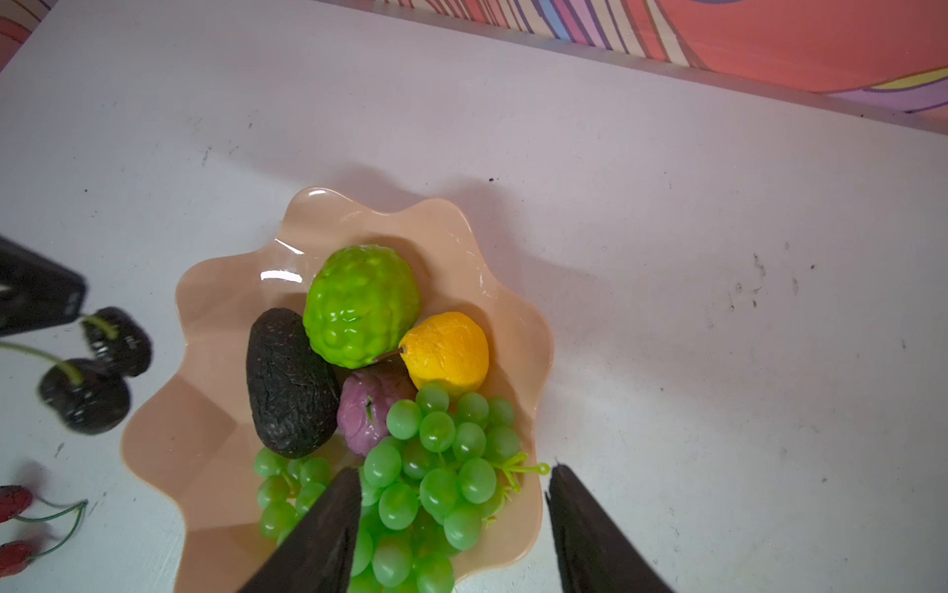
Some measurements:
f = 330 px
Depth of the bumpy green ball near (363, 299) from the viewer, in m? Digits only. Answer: 0.19
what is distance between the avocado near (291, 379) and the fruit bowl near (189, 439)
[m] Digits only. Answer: 0.08
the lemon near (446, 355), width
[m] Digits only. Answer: 0.05
